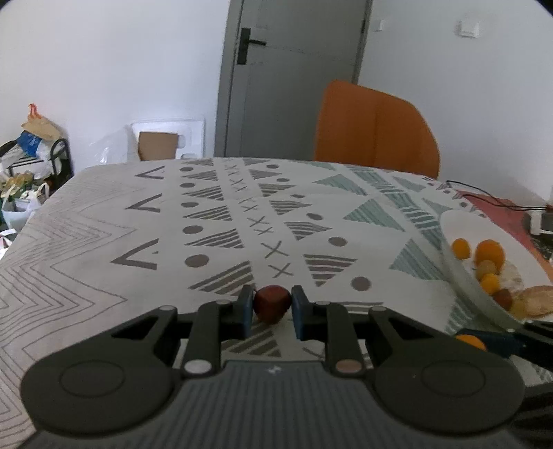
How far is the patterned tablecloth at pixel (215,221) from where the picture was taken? 9.6 in
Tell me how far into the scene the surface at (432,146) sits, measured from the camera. 27.2 in
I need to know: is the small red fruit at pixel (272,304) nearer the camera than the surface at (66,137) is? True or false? true
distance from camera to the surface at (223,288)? 7.0 in
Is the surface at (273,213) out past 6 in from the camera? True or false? true
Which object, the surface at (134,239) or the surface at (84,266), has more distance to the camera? the surface at (134,239)
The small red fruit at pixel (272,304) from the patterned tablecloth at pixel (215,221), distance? 5.1 in
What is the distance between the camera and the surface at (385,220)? 11.5 in
